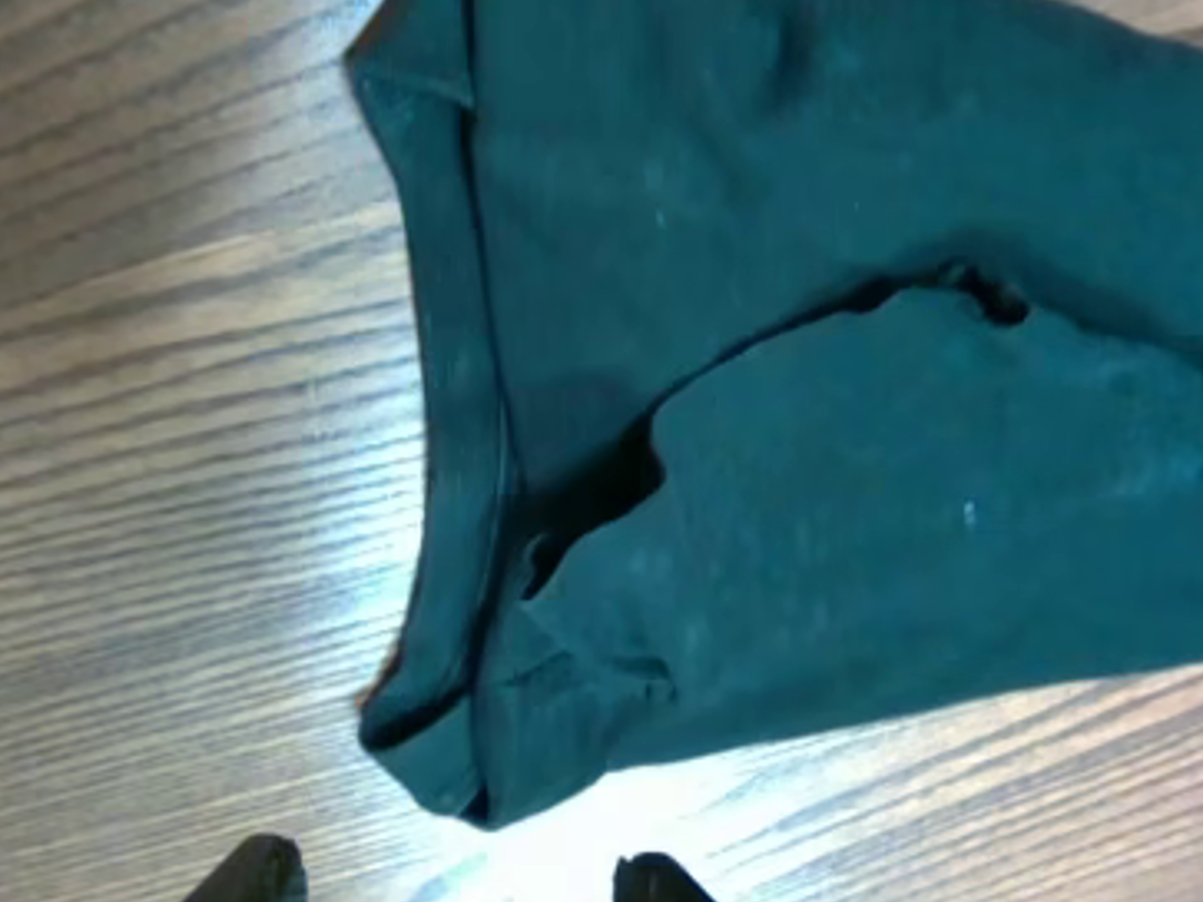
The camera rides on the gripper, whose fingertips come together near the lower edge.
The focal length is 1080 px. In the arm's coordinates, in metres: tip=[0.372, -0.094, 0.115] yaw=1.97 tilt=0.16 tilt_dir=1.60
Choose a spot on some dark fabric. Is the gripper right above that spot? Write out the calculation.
Dark fabric: pixel (972, 310)
Going straight down, the gripper lands at: (365, 368)
Gap right in the picture ≈ 0.112 m
Gap up in the picture ≈ 0.011 m
Picture right, in the arm's axes = (cos(yaw), sin(yaw)) = (cos(1.97), sin(1.97)) = (-0.389, 0.921)
Picture up, in the arm's axes = (-sin(yaw), cos(yaw)) = (-0.921, -0.389)
Move = gap right × picture right + gap up × picture up = 0.112 × (-0.389, 0.921) + 0.011 × (-0.921, -0.389) = (-0.054, 0.099) m
Goal = tip + move = (0.372, -0.094) + (-0.054, 0.099) = (0.318, 0.005) m
Distance to move = √((-0.054)² + 0.099²) = 0.113 m
Lined up (within 0.02 m)? 0.113 ≥ 0.02, so no
